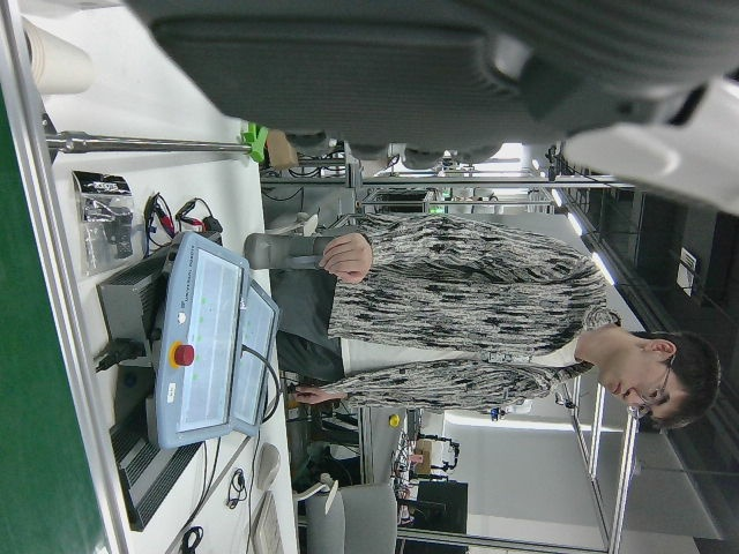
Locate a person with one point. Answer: column 463, row 311
